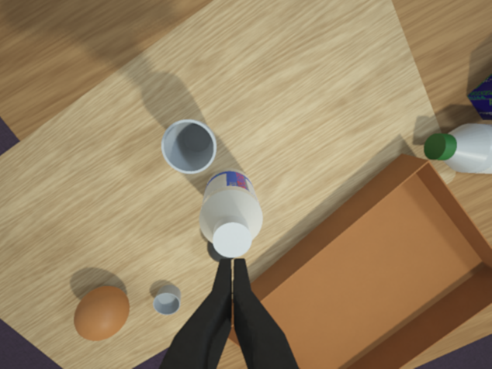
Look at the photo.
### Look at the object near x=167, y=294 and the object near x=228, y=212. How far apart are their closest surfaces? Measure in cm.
~12.4 cm

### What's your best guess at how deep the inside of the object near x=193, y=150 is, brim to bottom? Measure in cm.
~6.8 cm

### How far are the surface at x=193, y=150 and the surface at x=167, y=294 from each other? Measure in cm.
~20.1 cm

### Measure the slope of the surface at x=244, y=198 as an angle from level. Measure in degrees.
~58°

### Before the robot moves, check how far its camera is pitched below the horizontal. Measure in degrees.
~73°

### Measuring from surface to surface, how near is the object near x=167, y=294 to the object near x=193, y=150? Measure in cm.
~18.1 cm

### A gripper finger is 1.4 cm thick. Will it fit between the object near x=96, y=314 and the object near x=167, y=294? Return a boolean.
true

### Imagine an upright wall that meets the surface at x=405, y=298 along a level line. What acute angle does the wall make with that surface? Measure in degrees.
~90°

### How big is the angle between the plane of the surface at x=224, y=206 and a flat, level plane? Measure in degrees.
~56°

